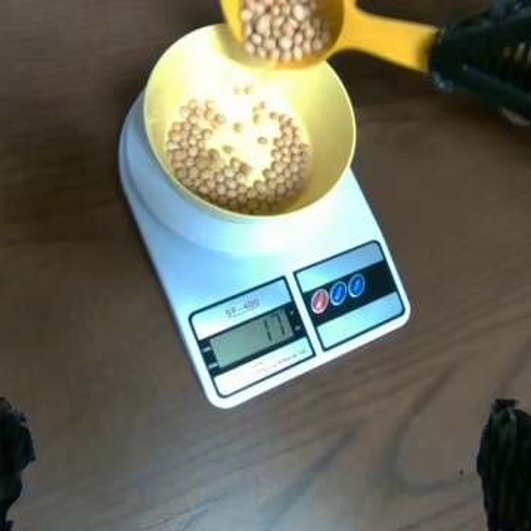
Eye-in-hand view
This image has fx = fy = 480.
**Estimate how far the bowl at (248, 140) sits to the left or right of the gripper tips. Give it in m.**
left by 0.006 meters

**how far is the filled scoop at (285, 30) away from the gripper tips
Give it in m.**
0.211 meters

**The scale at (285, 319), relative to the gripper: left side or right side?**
right

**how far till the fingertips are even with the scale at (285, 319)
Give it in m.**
0.188 meters

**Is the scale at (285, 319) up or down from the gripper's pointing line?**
down

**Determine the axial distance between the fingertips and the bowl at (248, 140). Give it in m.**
0.232 meters

